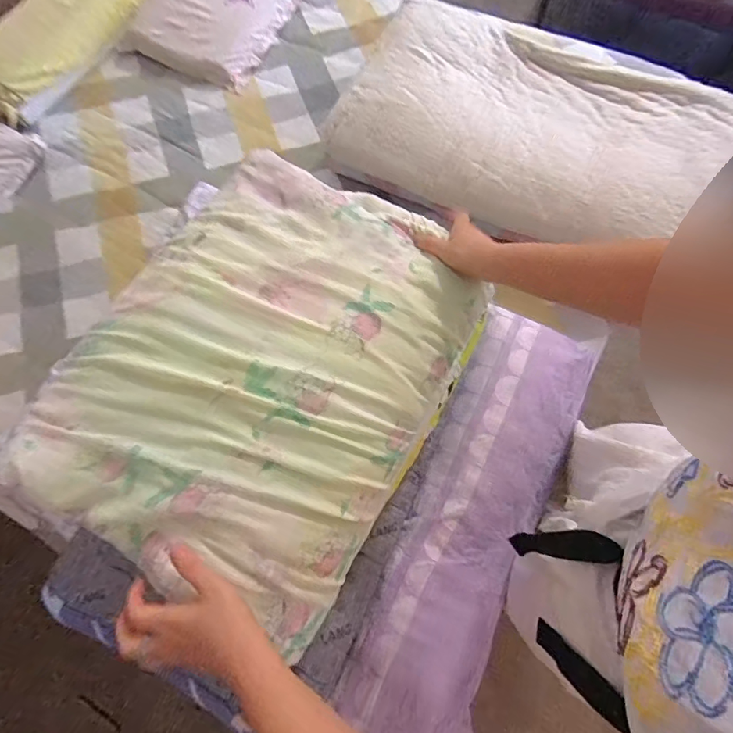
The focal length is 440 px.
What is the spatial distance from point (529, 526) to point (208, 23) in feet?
5.08

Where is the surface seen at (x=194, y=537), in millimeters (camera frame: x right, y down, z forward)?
(-177, 176, 468)

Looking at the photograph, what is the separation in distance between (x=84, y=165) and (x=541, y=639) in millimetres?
1478

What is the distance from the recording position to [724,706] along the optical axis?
197 millimetres

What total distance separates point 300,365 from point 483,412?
17.14 inches

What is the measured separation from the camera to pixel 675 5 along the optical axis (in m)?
1.50

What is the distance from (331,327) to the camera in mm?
513

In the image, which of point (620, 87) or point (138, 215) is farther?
point (138, 215)

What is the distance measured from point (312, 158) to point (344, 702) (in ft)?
3.89

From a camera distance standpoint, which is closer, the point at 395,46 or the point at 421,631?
the point at 421,631

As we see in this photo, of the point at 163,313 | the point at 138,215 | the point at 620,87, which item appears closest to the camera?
the point at 163,313

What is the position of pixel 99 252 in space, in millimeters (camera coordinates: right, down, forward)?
(-667, -290, 1111)

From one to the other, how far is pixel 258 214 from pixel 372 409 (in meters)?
0.30

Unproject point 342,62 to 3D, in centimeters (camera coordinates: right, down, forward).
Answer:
(-6.7, -89.1, 124.8)

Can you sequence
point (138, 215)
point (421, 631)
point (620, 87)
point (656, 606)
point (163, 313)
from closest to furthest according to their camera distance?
point (656, 606)
point (163, 313)
point (421, 631)
point (620, 87)
point (138, 215)

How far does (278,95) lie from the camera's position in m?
1.23

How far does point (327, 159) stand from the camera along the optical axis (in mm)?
1141

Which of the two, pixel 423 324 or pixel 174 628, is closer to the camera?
pixel 174 628

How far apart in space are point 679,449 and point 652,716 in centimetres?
37.4

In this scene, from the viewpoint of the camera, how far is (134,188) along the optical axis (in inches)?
45.61

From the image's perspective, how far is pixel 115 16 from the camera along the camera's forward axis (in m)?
1.27

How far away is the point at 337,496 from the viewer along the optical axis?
0.49 metres

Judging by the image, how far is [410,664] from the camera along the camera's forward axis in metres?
0.70
